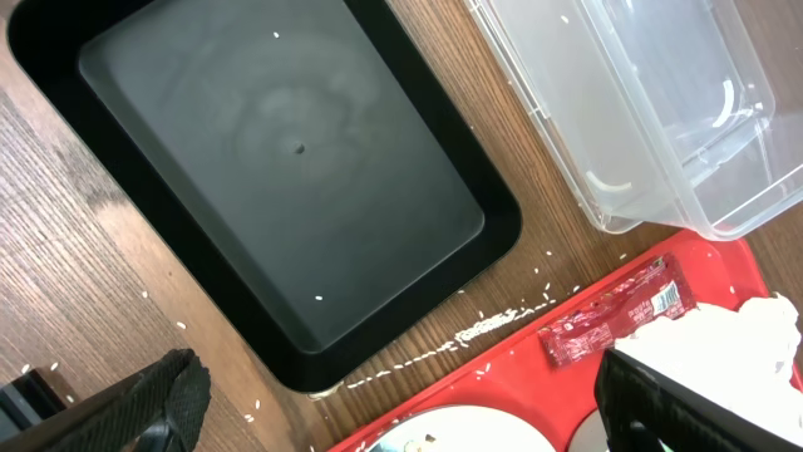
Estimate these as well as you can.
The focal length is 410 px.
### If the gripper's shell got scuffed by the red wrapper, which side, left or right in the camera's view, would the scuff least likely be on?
left

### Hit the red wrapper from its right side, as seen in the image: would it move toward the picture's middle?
yes

